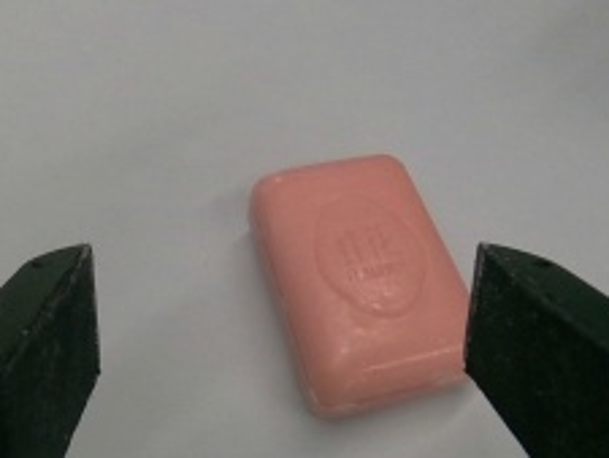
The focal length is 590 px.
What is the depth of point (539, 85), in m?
0.252
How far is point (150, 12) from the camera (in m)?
0.272
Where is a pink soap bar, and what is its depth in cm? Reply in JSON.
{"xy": [355, 256], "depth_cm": 17.2}
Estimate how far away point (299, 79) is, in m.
0.250
